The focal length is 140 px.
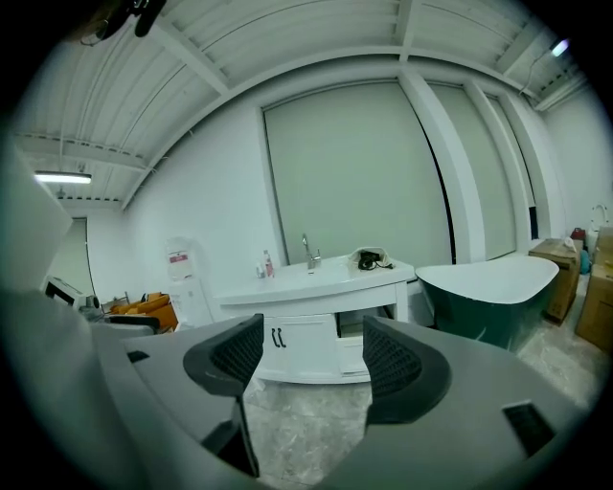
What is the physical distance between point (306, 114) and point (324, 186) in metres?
0.82

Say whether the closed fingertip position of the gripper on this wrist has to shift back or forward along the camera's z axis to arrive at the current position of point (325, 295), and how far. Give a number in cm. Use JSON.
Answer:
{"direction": "forward", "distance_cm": 47.7}

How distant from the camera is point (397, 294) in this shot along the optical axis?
0.53 metres

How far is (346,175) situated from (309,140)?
0.49 m

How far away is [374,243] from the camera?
1116 mm

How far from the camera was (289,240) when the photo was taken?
126.2 centimetres

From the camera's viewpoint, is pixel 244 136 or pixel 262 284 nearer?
pixel 262 284

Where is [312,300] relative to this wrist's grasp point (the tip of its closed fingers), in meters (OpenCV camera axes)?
(0.027, 0.190, 0.500)

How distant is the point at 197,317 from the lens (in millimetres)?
1265

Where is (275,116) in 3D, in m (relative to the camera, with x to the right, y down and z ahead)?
(-0.348, -1.368, 1.228)

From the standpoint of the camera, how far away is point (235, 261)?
1.24 meters

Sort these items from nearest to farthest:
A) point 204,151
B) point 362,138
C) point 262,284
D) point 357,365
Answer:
point 357,365 < point 262,284 < point 362,138 < point 204,151

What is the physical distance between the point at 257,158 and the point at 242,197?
14.66 inches

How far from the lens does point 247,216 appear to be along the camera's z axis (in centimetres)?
117.7

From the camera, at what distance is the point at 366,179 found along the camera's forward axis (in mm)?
1099

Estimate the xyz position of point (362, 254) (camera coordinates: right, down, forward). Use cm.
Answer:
(30.6, 5.5, 78.5)

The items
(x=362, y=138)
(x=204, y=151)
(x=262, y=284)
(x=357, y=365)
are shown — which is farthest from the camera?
(x=204, y=151)

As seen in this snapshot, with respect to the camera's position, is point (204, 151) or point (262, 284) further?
point (204, 151)

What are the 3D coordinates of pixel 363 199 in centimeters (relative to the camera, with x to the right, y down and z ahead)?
(45.3, -36.7, 111.5)

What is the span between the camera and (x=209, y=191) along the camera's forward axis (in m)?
1.27

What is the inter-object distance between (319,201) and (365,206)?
15.05 inches

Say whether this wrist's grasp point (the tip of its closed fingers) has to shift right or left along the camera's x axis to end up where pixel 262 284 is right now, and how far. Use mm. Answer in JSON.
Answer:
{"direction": "left", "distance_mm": 264}

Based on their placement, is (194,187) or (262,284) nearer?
(262,284)

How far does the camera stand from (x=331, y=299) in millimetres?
587

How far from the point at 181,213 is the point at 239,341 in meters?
2.04

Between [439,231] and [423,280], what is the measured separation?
73.2cm

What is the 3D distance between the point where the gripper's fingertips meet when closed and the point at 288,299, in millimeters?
549
